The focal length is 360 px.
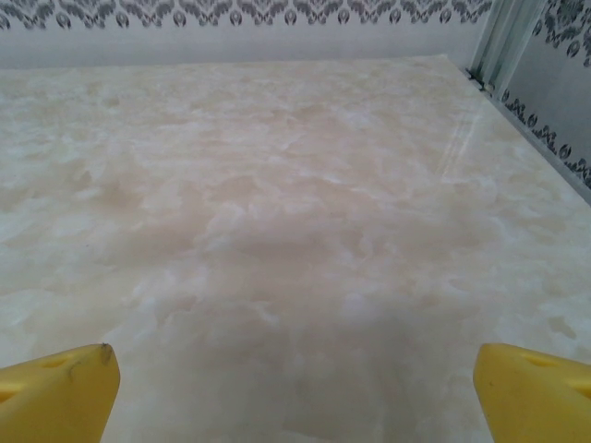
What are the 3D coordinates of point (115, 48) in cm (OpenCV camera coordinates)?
(-20.0, -19.7, 39.9)

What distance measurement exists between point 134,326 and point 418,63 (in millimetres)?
406

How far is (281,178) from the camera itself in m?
0.271

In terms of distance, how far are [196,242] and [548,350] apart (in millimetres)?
203

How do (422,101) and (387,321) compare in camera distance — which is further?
(422,101)

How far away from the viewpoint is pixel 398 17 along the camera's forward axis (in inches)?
16.05

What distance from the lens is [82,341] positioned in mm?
181

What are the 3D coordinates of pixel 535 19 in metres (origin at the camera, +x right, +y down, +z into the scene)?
(0.258, -0.222, 0.388)

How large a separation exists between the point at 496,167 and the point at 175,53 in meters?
0.353

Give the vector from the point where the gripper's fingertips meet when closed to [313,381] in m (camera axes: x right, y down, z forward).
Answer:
(0.008, 0.038, 0.076)

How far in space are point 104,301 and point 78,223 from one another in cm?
6.9

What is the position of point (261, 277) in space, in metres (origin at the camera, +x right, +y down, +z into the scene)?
(-0.020, 0.030, 0.210)

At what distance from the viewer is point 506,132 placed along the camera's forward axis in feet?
1.059

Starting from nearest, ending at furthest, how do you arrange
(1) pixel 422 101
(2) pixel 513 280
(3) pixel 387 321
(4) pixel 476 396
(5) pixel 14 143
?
1. (4) pixel 476 396
2. (3) pixel 387 321
3. (2) pixel 513 280
4. (5) pixel 14 143
5. (1) pixel 422 101

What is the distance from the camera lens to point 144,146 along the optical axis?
29.6 centimetres

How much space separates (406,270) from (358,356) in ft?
0.207

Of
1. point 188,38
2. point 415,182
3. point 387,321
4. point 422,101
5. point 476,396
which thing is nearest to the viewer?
point 476,396

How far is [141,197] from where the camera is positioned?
0.253 meters

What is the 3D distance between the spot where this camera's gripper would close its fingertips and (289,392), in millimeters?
84

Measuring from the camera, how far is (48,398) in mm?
69

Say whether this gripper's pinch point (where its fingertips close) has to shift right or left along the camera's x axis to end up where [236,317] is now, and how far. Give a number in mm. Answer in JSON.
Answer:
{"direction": "left", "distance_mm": 32}

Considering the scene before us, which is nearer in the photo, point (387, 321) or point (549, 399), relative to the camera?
point (549, 399)

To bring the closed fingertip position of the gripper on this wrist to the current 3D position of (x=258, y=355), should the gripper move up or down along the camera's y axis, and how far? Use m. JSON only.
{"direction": "down", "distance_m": 0.029}

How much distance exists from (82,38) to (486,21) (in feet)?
1.494

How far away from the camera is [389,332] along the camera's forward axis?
7.39 inches

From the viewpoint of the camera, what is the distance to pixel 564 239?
0.235 meters

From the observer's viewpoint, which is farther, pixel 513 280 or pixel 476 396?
pixel 513 280
